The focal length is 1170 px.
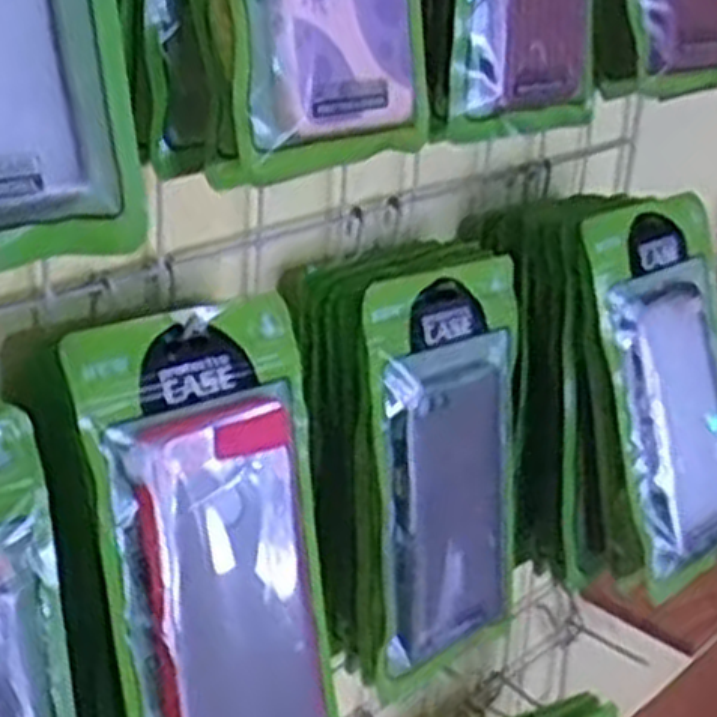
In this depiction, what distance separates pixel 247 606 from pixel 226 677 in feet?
0.095

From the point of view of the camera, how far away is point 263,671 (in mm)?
500

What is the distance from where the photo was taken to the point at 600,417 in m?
0.639

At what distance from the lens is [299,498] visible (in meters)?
0.514

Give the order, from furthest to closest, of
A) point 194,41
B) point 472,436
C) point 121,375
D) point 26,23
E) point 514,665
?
point 514,665 > point 472,436 > point 121,375 > point 194,41 > point 26,23

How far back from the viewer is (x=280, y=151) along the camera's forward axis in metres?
0.406

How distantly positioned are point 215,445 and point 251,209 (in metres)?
0.126

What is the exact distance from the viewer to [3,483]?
406 mm

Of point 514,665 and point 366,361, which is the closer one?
point 366,361

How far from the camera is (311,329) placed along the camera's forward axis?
0.570 meters

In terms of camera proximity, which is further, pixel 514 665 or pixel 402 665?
pixel 514 665

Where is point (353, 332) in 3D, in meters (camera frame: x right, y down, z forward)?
(-0.002, -0.012, 0.550)

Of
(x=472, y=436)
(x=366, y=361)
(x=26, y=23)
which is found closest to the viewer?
(x=26, y=23)

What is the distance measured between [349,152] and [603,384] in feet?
0.832

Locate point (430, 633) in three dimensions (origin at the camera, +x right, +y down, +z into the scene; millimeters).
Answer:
(36, 139, 607)

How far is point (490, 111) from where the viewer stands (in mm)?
516

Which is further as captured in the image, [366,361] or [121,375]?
[366,361]

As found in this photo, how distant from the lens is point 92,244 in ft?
1.094

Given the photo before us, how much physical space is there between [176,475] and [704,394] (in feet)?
1.108

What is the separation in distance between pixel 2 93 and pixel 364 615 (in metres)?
0.365

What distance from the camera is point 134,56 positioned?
0.409 metres

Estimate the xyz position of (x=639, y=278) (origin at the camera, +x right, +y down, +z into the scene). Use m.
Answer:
(0.151, -0.043, 0.632)

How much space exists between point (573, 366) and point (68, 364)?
302 mm
